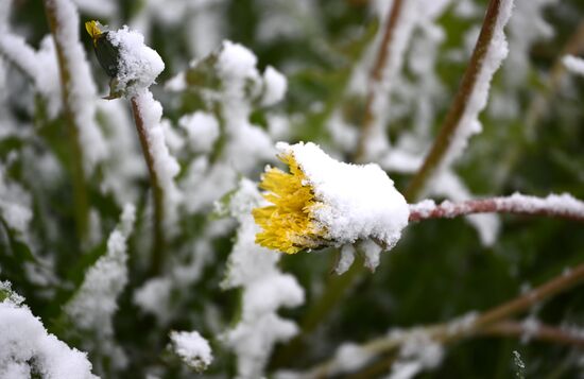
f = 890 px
Of the snow-covered stem at (155, 190) and the yellow dandelion flower at (288, 210), the more distant from the viewpoint is the snow-covered stem.
To fit around the snow-covered stem at (155, 190), the fingers should spread 3 millimetres.
Between the snow-covered stem at (155, 190) and the yellow dandelion flower at (288, 210), the distance is 62 millimetres.
